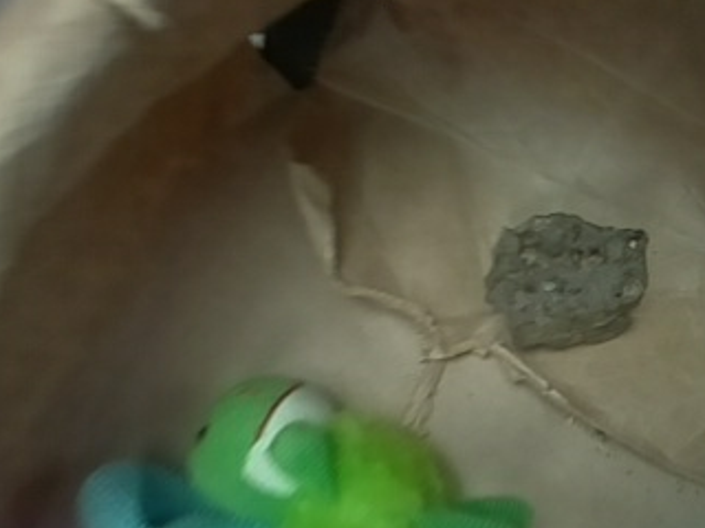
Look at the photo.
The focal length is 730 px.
depth at the green plush toy @ 338,496: 15.4 cm
the surface at 241,20 z-depth: 14.6 cm
rock position in the image: 565,282
the surface at 51,38 distance from viewpoint: 9.6 cm
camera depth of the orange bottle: not in view
